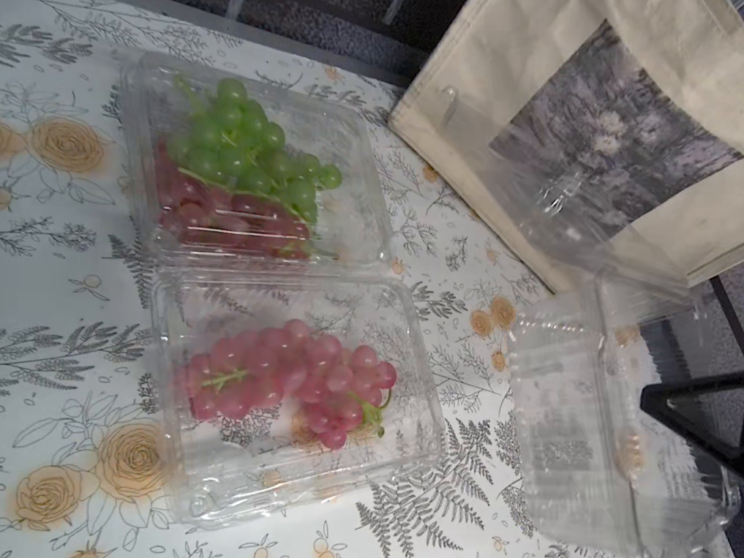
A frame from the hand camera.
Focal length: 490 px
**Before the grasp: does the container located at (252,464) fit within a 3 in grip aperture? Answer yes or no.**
No.

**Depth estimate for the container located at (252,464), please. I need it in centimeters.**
31.3 cm.

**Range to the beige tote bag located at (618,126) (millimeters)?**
425 mm.

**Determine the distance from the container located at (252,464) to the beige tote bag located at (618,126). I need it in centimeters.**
38.5 cm.

